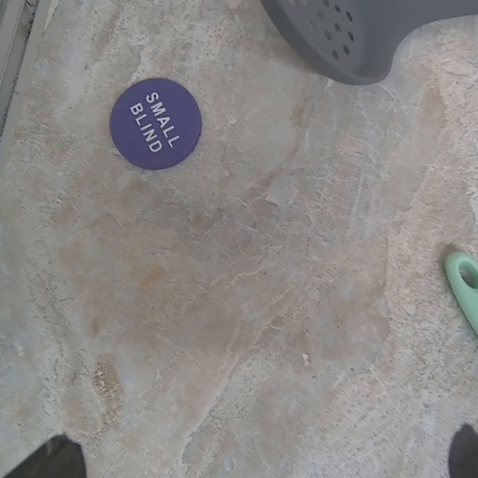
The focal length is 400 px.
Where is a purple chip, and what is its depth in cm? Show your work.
Pixel: (155, 123)
Opposite edges: (109, 124), (202, 124)
Span in the image = 202 - 109 = 93 px
Actual span ≈ 4.8 cm
Depth = focal length · actual span / span in the image = 400 · 4.8 / 93 = 20.6 cm
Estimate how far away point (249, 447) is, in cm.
18.0
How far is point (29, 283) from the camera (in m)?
0.19
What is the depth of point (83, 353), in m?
0.19
